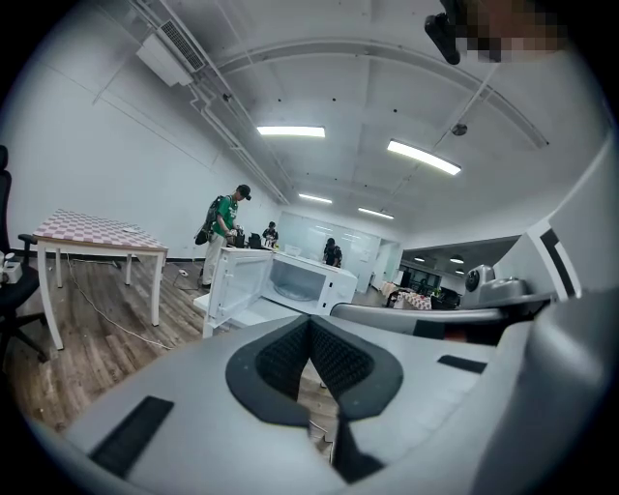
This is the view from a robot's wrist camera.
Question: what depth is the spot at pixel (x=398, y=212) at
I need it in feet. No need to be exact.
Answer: 17 feet

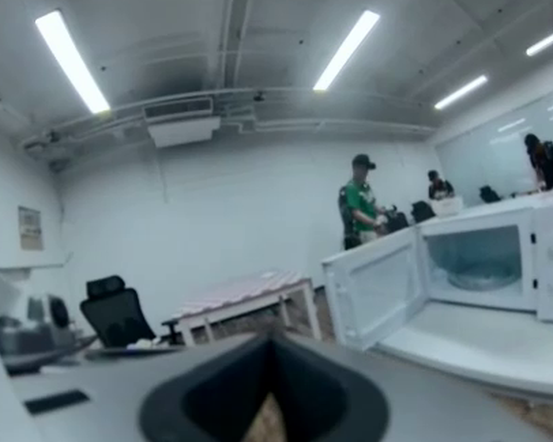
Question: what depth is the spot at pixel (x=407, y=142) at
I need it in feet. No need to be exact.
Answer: 15 feet

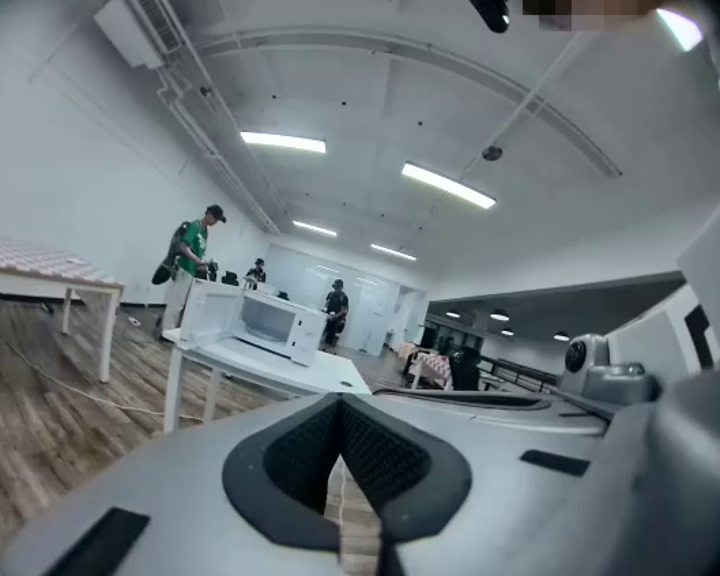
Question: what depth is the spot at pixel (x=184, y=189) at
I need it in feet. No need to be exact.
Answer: 9 feet

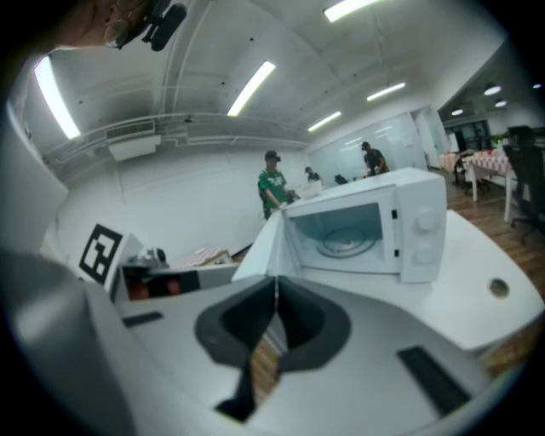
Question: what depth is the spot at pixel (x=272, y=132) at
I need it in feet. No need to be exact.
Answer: 14 feet

